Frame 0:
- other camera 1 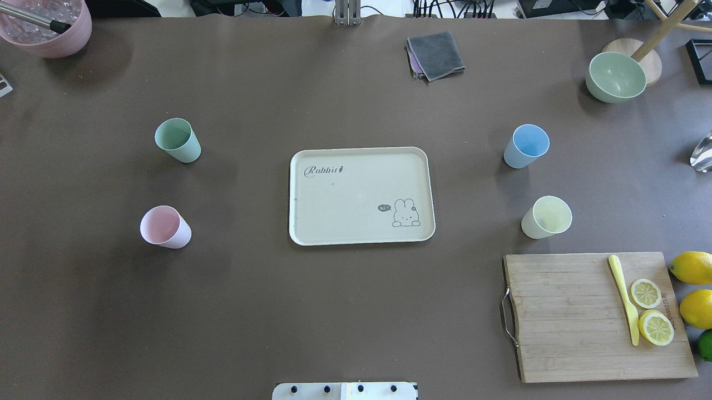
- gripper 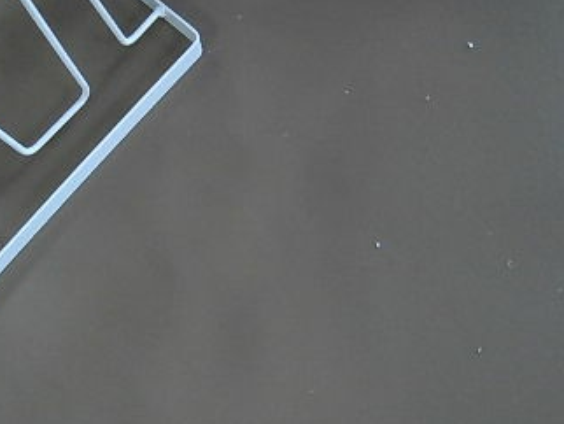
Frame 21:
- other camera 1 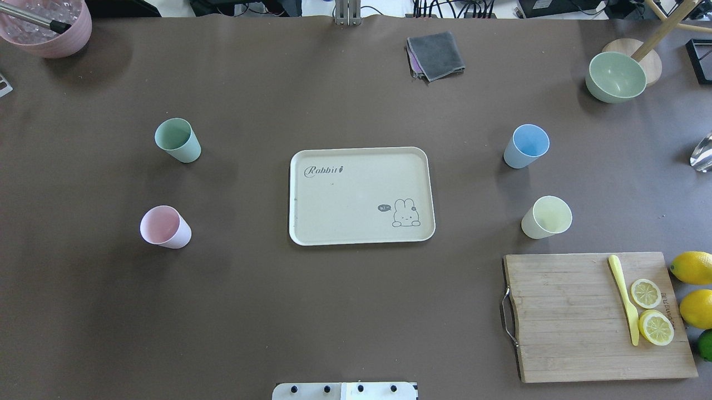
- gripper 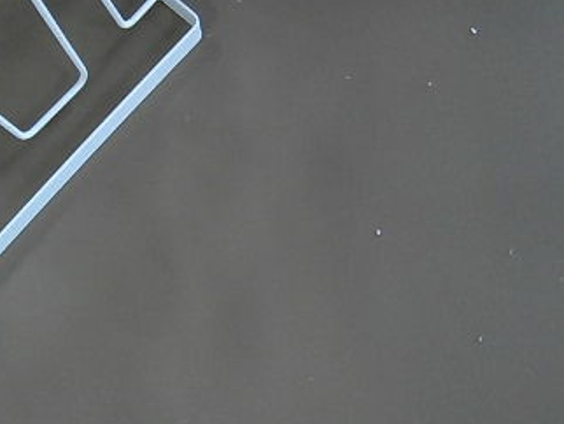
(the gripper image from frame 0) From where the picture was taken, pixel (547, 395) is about 37 centimetres away.
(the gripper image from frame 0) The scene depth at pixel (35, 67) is 41 centimetres.
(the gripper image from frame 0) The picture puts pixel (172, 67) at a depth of 41 centimetres.
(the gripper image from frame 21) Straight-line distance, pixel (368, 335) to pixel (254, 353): 5 centimetres.
